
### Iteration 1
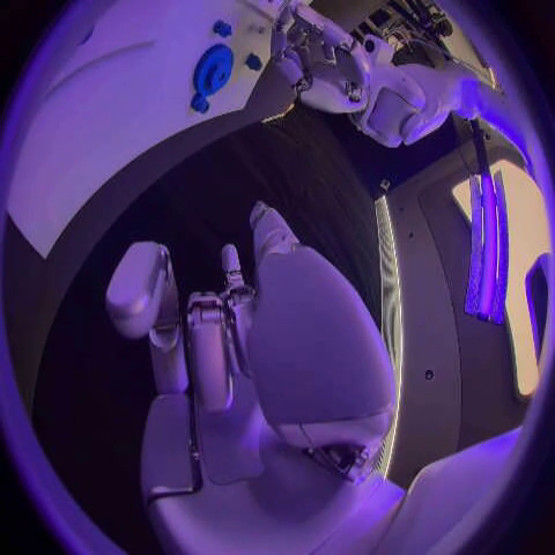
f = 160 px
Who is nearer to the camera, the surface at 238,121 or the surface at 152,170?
the surface at 152,170
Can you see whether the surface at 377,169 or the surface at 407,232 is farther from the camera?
the surface at 377,169
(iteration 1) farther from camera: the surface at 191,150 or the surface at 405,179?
the surface at 405,179

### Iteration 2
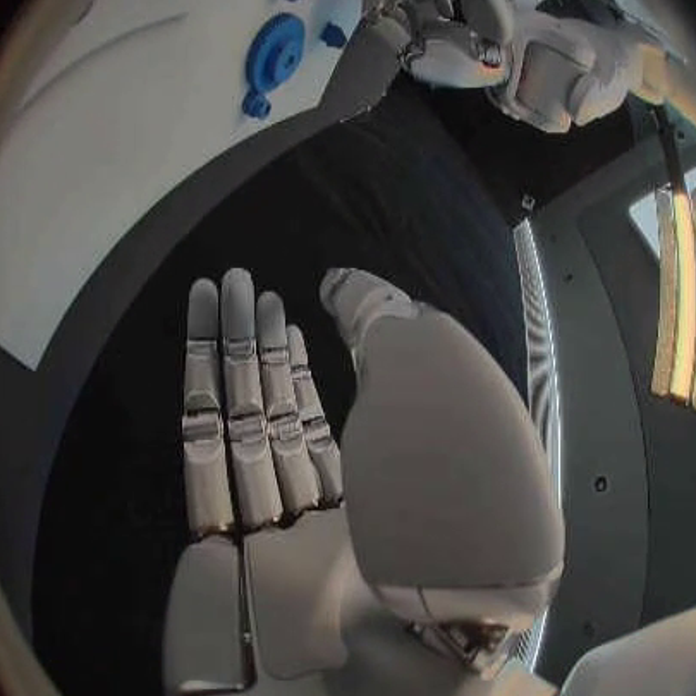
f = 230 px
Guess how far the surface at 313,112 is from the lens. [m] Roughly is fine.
around 0.3m
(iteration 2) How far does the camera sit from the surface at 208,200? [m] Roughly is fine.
around 0.2m
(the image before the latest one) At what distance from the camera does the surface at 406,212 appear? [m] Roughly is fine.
around 1.7m
